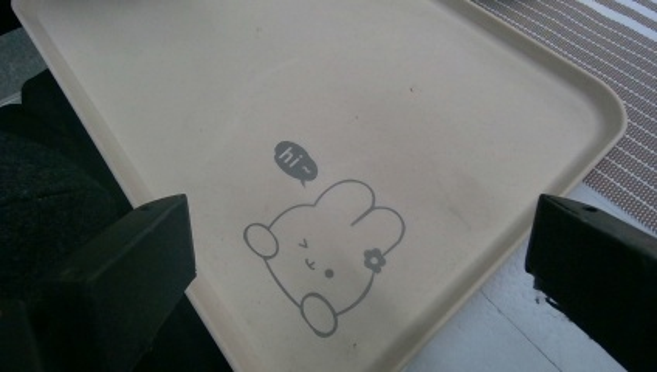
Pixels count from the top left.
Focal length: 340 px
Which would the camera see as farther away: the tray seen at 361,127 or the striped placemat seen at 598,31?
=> The striped placemat.
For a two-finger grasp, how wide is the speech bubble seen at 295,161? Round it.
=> 0.02m.
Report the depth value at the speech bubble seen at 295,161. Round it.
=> 0.20m.
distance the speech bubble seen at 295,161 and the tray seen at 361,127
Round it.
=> 0.05m.
